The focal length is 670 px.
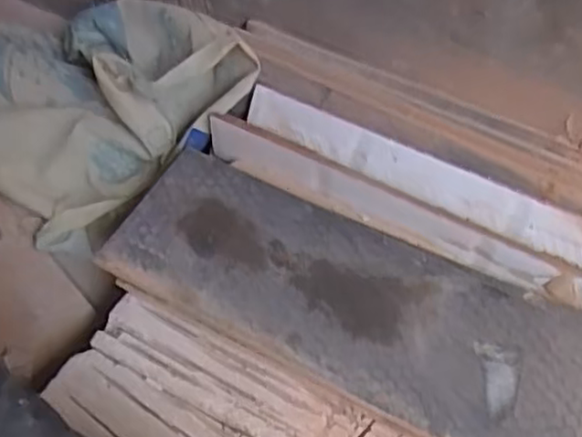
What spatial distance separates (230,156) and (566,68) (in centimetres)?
28.6

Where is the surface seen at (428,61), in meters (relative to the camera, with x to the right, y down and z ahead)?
(0.116, -0.132, 0.565)

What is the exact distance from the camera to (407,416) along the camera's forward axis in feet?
1.45

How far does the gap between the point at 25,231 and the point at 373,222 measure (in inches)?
12.53

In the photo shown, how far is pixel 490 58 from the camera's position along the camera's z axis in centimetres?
52.7

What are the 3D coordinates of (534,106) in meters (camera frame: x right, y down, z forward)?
(0.197, -0.090, 0.535)

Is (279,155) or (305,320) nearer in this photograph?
(305,320)

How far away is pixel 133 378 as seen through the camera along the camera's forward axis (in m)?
0.49

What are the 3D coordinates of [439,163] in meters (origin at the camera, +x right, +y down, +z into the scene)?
(0.125, -0.046, 0.556)

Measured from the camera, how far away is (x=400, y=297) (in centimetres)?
49.3

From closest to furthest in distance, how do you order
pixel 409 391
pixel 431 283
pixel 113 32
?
pixel 409 391 → pixel 431 283 → pixel 113 32

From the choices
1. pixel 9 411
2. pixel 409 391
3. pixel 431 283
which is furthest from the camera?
pixel 431 283

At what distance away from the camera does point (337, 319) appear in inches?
18.95

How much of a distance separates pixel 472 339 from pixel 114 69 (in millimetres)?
376

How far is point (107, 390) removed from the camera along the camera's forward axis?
1.584 ft

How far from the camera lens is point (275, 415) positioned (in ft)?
1.54

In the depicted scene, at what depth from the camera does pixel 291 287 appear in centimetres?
49.7

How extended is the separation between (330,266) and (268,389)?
0.331 ft

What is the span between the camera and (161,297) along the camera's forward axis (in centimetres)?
50.5

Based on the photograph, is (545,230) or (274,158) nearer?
(545,230)

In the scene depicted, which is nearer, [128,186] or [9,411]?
[9,411]

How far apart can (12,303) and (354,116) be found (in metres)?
0.34

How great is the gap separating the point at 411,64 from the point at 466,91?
5.3 cm
